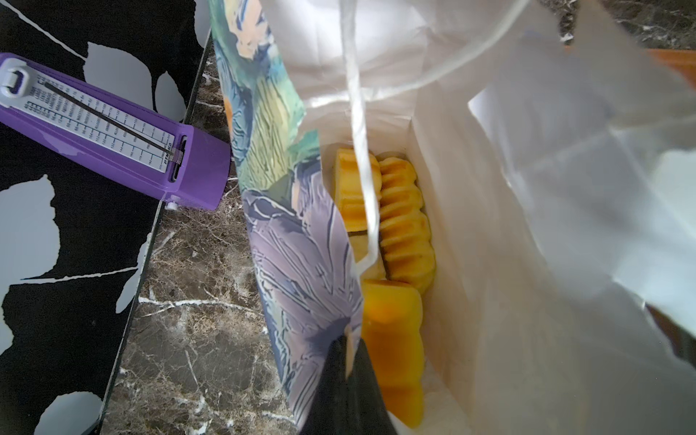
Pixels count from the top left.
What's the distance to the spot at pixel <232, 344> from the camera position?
The camera sees the spot at pixel <232, 344> at a depth of 30.8 centimeters.

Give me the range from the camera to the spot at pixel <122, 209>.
Measured from the camera, the spot at pixel <122, 209> is 35.5 centimeters away.

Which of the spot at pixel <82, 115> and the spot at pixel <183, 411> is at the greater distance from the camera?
Between the spot at pixel <82, 115> and the spot at pixel <183, 411>, the more distant from the lens is the spot at pixel <183, 411>.

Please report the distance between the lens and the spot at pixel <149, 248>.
The spot at pixel <149, 248> has a depth from the camera of 36.9 centimeters.

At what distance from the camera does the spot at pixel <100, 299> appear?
The distance from the camera to the spot at pixel <100, 299> is 34.3 centimeters.

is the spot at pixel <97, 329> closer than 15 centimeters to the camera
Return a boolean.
false

